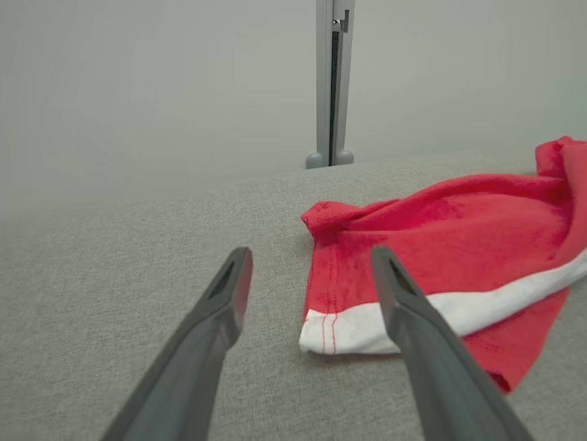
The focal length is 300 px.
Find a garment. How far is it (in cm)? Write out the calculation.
Position in the image: (477, 245)
Edges: (457, 178), (513, 388)
Size in pixels = sqrt((513 - 457)**2 + (388 - 178)**2) = 217 px
Actual size ~ 13.7 cm
Depth = focal length * actual size / size in pixels = 300 * 13.7 / 217 = 18.9 cm
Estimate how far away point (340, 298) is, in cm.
17.9
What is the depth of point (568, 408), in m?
0.146
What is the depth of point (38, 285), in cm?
20.9
